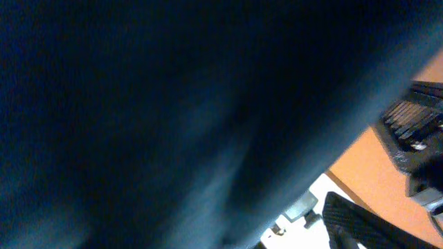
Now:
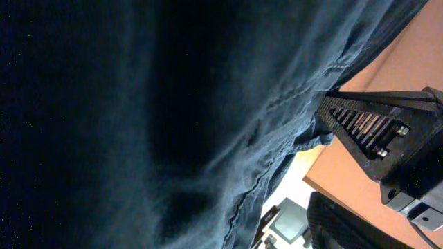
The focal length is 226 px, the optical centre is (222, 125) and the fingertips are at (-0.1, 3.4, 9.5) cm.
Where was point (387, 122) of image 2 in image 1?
[431, 115]
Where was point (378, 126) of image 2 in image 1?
[419, 118]
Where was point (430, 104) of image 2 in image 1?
out of view
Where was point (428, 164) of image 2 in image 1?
out of view
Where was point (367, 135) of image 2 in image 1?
[404, 125]
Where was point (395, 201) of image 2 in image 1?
[421, 195]
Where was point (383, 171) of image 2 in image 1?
[415, 163]
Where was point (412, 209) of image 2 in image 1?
[438, 206]
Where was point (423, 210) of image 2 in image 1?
out of view
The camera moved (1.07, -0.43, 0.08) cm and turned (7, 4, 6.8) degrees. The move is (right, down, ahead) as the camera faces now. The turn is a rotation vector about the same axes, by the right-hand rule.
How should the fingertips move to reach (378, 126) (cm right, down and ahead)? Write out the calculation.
In image 1: (419, 118)
Lens distortion: small, but the parallax is too slight for a reliable depth
Depth by eye ~ 17.0 cm
Right of the camera ~ 11.9 cm
Down from the camera ~ 0.1 cm
Offset = (right, down, depth) - fingertips = (11.9, 0.1, 17.0) - (-0.1, 3.4, 9.5) = (12.0, -3.3, 7.5) cm
Between the fingers? no
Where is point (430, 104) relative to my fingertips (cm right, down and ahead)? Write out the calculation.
In image 1: out of view, so can't triangulate
Depth by eye ~ 14.9 cm
Right of the camera ~ 13.9 cm
Down from the camera ~ -1.4 cm
Offset = (right, down, depth) - fingertips = (13.9, -1.4, 14.9) - (-0.1, 3.4, 9.5) = (14.0, -4.8, 5.4) cm
Between the fingers? no
